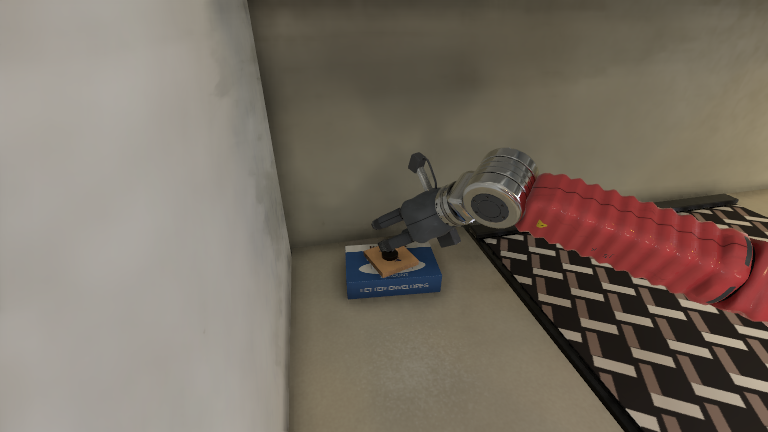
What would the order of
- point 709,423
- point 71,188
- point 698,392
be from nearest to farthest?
point 71,188 → point 709,423 → point 698,392

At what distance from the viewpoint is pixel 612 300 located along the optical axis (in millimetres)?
593

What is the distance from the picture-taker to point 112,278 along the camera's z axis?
0.361 ft

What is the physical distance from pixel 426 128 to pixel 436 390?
45.9cm

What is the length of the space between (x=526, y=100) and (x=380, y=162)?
0.321 meters

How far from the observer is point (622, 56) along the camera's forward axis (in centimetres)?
68.2

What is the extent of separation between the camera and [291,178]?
0.658 m

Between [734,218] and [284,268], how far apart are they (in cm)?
106.7

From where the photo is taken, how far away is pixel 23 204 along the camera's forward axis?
0.262ft

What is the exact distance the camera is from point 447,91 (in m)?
0.640

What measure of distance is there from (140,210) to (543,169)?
80.3cm

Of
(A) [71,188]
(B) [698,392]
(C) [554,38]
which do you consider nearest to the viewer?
(A) [71,188]

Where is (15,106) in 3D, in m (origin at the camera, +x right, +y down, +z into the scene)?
(-0.088, -0.026, 0.081)

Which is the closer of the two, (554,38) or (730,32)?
(554,38)

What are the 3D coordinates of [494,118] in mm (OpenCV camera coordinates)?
(225, -198, 689)

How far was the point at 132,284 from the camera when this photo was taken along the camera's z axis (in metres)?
0.121

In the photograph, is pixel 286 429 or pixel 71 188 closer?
pixel 71 188

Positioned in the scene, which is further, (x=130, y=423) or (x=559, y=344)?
(x=559, y=344)

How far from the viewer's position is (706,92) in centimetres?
77.3

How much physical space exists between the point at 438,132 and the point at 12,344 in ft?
2.173

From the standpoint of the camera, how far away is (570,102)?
709 mm

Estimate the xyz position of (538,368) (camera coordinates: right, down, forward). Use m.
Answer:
(0.223, 0.220, 0.488)

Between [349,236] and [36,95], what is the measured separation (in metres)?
0.672
